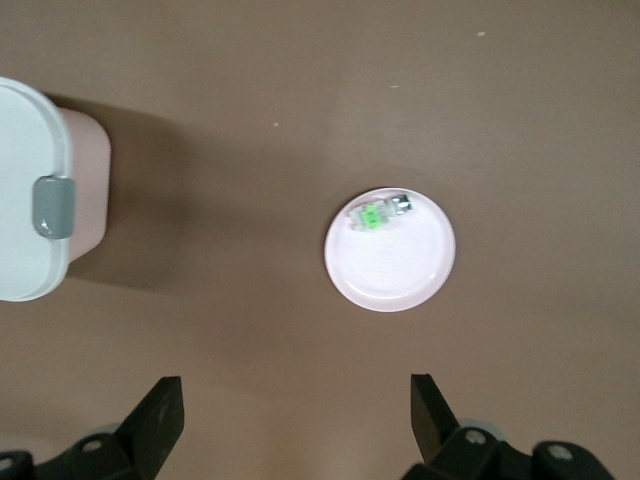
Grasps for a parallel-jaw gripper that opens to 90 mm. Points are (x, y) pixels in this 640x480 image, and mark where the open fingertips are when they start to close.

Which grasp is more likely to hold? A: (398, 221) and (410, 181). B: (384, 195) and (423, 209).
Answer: A

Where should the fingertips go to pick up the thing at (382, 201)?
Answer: [[328, 285], [349, 273]]

